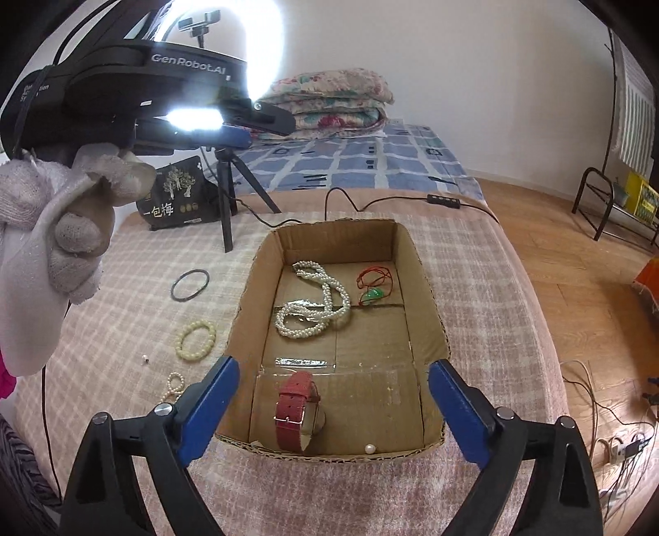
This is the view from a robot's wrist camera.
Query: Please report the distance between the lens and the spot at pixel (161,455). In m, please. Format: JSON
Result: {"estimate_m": 0.046}
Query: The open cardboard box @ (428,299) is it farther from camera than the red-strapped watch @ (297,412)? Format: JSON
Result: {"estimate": true}
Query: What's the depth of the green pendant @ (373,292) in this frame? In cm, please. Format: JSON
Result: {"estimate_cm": 29.1}
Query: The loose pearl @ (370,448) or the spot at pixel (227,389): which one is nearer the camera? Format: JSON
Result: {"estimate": "spot at pixel (227,389)"}
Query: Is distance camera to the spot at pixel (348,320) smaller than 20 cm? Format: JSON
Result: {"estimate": false}
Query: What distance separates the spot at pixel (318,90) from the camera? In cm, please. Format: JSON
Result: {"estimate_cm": 79.1}
